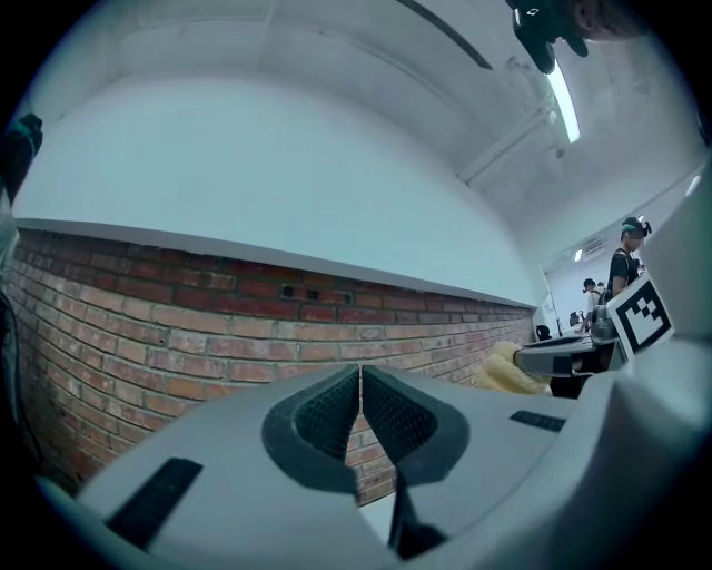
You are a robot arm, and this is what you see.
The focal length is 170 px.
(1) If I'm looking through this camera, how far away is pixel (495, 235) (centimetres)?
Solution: 140
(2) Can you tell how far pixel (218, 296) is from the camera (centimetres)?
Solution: 38
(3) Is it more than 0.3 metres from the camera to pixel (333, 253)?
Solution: Yep.
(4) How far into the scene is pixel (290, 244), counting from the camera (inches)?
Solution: 15
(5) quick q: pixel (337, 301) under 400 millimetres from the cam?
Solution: Nope.
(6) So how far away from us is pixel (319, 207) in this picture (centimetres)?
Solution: 46
